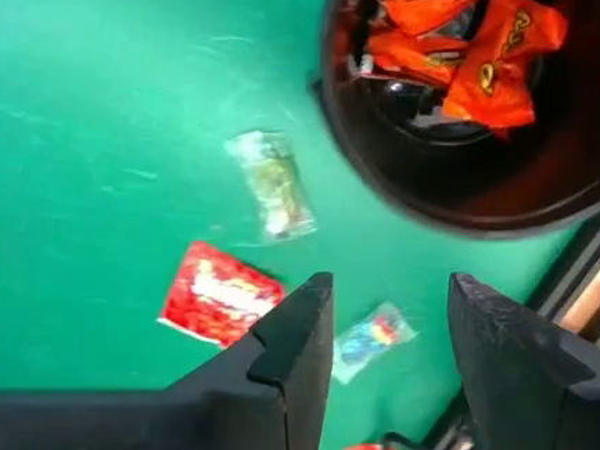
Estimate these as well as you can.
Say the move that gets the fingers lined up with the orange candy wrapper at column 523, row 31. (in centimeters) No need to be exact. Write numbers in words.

Right eight centimetres and up seven centimetres.

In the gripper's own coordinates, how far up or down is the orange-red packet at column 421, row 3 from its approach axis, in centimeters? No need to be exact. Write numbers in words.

Up eight centimetres.

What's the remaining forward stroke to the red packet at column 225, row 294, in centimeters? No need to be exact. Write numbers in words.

Eighteen centimetres.

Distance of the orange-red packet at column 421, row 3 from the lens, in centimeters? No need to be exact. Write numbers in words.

Twenty-four centimetres.

